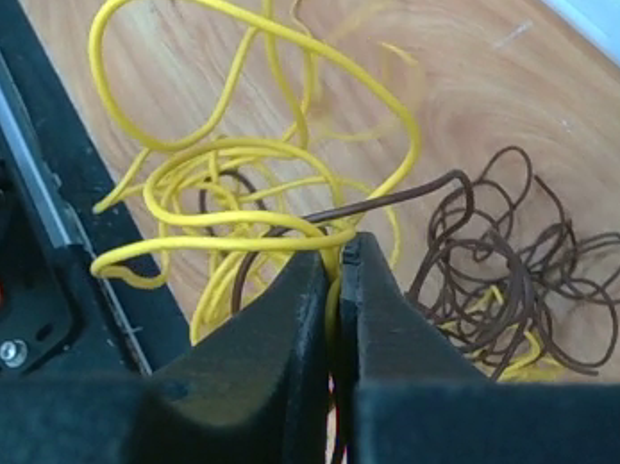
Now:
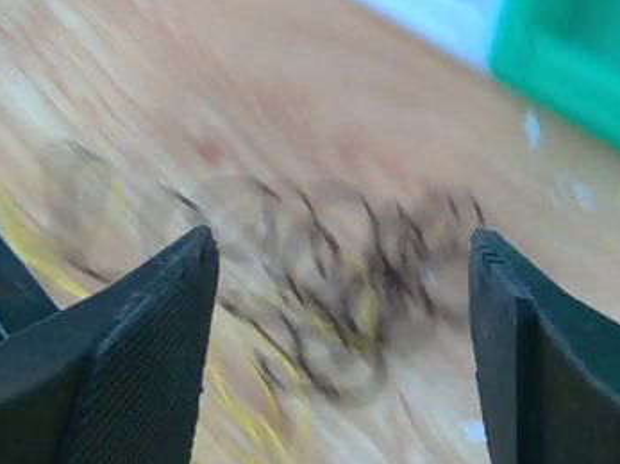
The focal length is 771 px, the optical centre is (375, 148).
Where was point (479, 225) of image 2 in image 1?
[591, 240]
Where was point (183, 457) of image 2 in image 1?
on the gripper
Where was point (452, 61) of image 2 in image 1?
[594, 50]
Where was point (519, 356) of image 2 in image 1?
on the gripper
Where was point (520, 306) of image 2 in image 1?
on the gripper
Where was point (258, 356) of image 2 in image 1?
hidden
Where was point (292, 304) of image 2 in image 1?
hidden
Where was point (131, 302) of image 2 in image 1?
on the gripper
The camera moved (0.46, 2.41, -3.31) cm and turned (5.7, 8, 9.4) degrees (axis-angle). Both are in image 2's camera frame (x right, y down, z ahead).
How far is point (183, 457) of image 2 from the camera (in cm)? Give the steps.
In image 1: it moves with the camera, so can't triangulate
Depth by eye ≈ 11.9 cm
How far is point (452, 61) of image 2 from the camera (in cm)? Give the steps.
In image 1: (594, 50)
Lens distortion: small
Without the rotation = (594, 50) rotated by (-5.7, -8, -9.4) degrees = (468, 104)
Disparity in y = 104 - 61 = 43 px
Pixels from centre = 104 - 148 = -44 px
Depth = (focal length · move down - pixels from centre · move ahead) / disparity = (771 · 2.41 - (-44) · (-3.31)) / 43 = (1858.11 - 145.64) / 43 = 1712.47 / 43 = 39.8 cm
